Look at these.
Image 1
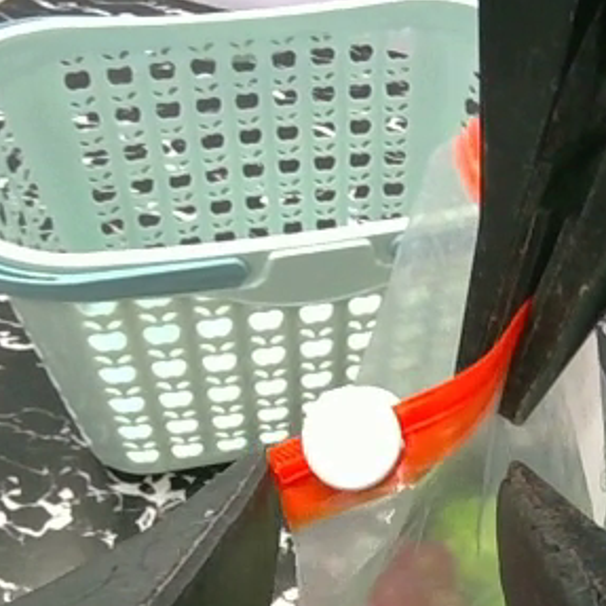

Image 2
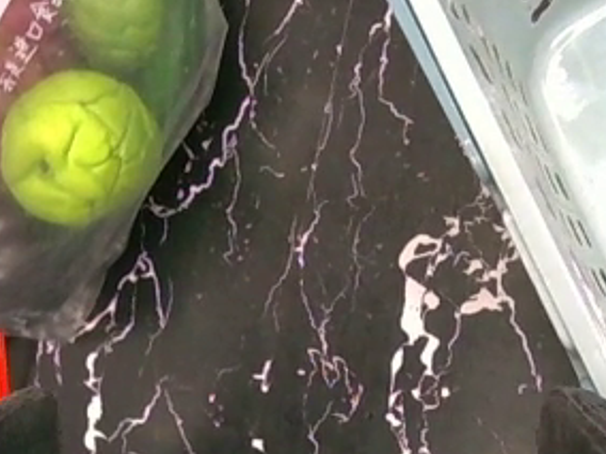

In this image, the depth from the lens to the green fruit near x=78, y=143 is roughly 34.6cm.
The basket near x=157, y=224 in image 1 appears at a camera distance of 50.5cm.
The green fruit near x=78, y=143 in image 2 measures 6.9cm across.
